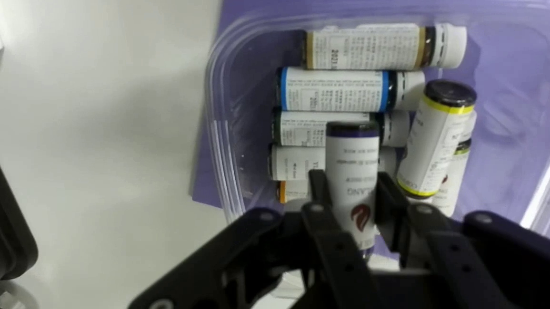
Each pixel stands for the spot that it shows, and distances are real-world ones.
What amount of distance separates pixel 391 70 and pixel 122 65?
164 mm

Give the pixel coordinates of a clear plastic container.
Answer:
[222, 141]

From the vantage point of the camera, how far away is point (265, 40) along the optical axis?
7.76 inches

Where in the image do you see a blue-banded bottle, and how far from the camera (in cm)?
[338, 89], 18.2 cm

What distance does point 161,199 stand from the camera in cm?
29.0

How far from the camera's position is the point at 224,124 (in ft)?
0.77

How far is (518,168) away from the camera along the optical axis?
218 millimetres

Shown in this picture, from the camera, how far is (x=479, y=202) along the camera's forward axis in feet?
0.78

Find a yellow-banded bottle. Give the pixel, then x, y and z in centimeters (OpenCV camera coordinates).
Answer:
[436, 144], at (8.0, -0.5, 17.1)

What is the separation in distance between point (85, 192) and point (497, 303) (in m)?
0.31

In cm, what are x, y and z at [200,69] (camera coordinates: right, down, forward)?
(-4.6, -5.2, 21.7)

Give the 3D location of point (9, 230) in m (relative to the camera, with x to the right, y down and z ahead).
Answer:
(-0.243, 0.070, 0.330)

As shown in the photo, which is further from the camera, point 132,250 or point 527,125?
point 132,250

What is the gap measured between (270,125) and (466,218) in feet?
0.43

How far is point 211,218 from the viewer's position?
0.967 ft

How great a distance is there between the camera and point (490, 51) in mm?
182

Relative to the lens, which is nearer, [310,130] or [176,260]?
[310,130]

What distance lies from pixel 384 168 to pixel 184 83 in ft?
0.44

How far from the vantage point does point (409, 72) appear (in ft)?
0.59

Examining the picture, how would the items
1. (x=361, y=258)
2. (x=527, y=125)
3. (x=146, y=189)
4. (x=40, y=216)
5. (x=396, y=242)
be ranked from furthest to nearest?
(x=40, y=216)
(x=146, y=189)
(x=527, y=125)
(x=396, y=242)
(x=361, y=258)
